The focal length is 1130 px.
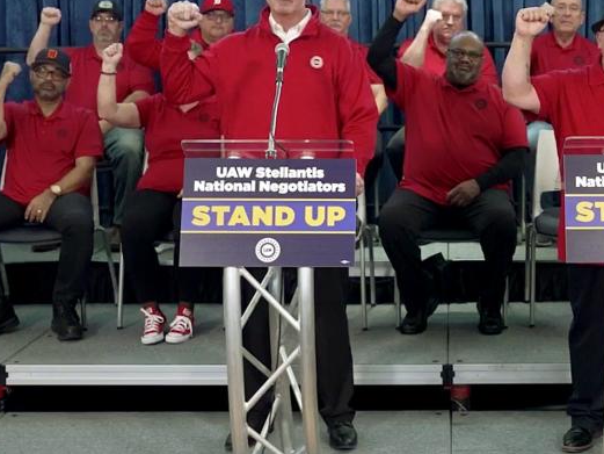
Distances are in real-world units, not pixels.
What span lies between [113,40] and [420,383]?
2.65m

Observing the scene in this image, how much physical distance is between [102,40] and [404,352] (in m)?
2.47

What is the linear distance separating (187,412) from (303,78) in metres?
1.44

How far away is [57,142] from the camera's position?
513 cm

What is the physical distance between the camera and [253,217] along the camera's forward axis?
304 cm

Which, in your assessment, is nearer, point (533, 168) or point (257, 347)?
point (257, 347)

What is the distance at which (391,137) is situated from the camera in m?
5.92

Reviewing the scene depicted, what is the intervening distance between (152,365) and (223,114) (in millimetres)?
1169

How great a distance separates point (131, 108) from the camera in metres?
4.98

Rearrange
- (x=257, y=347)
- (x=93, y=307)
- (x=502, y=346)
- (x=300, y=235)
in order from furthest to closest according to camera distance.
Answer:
(x=93, y=307), (x=502, y=346), (x=257, y=347), (x=300, y=235)

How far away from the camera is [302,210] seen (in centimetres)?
303

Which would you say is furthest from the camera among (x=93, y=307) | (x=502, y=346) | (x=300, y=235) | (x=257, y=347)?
(x=93, y=307)

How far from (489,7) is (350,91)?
9.14 feet

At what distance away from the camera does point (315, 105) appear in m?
3.68

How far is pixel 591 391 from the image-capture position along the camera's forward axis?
3690 mm

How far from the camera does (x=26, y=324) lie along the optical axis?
512 centimetres

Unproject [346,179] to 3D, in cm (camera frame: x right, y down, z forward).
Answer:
(12, -13, 305)

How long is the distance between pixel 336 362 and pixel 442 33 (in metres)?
2.39

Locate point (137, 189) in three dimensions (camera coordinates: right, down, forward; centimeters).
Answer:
(-71, -16, 496)

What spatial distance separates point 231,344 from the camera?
3.08 metres

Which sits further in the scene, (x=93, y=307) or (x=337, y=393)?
(x=93, y=307)

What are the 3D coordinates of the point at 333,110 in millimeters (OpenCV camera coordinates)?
(103, -381, 3716)
